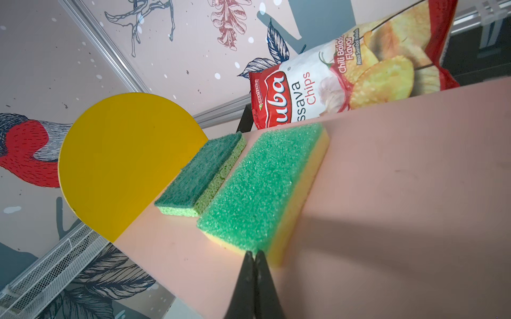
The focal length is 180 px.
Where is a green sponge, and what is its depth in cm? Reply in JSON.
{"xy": [185, 198], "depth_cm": 17.8}
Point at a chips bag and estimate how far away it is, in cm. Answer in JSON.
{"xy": [378, 65], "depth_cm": 19.7}
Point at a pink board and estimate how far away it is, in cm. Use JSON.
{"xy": [400, 246], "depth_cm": 8.6}
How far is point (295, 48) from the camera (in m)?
0.339
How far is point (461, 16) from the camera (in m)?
0.194
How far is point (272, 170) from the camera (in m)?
0.143
